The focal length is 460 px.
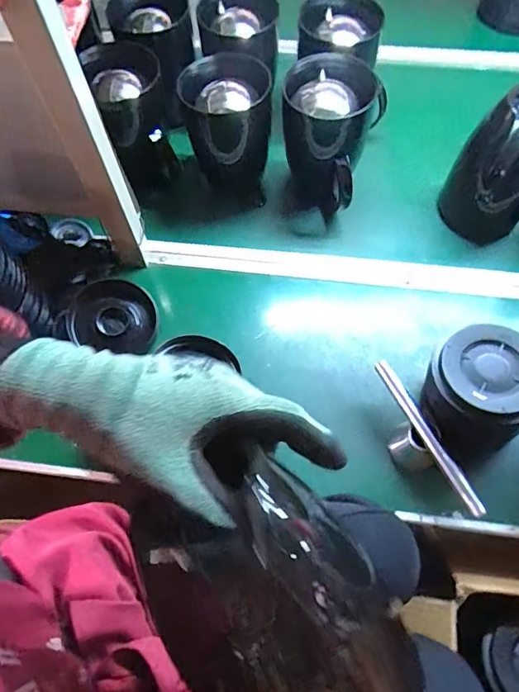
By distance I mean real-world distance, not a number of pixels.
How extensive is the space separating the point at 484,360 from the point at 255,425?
36.4 cm

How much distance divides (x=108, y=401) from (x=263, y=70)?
24.49 inches

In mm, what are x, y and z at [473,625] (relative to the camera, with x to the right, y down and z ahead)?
(261, 341, 566)

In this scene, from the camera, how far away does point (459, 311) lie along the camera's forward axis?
0.675m

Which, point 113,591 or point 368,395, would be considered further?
point 368,395

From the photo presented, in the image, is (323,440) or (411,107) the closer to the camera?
(323,440)

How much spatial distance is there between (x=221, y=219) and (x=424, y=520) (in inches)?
21.94

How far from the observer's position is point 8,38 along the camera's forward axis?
1.487 feet

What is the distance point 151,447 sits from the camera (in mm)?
232

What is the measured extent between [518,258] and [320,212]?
0.321 m

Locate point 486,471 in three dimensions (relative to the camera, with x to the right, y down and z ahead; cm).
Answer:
(29.4, 16.2, 60.0)

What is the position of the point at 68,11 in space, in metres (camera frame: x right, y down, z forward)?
(-0.185, -0.324, 0.448)

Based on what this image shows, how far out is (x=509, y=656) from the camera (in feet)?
1.802

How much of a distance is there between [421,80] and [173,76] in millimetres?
440

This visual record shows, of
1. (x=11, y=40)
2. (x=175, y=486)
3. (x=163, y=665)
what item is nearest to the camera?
(x=175, y=486)

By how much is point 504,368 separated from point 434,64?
616 mm

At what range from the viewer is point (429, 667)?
1.488 ft

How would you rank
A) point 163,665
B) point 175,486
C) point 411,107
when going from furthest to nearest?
point 411,107, point 163,665, point 175,486

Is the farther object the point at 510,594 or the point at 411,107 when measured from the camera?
the point at 411,107

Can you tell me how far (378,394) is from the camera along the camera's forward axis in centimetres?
62.7

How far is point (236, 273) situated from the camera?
0.713 metres

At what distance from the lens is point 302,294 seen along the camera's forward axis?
69.4 centimetres

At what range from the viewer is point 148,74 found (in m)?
0.671
